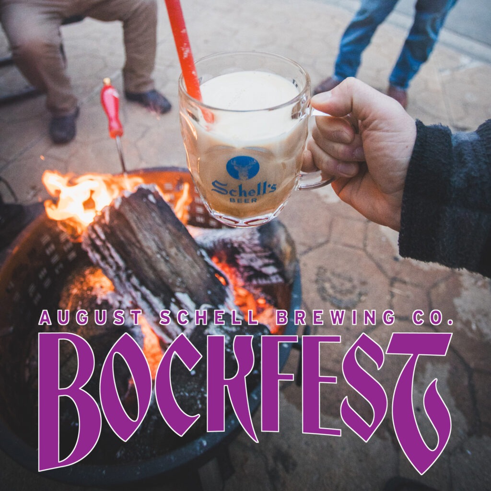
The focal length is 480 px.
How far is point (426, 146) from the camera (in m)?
0.340
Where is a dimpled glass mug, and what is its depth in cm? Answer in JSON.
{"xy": [248, 134], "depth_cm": 31.2}
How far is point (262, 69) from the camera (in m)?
0.354
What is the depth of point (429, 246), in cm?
35.9
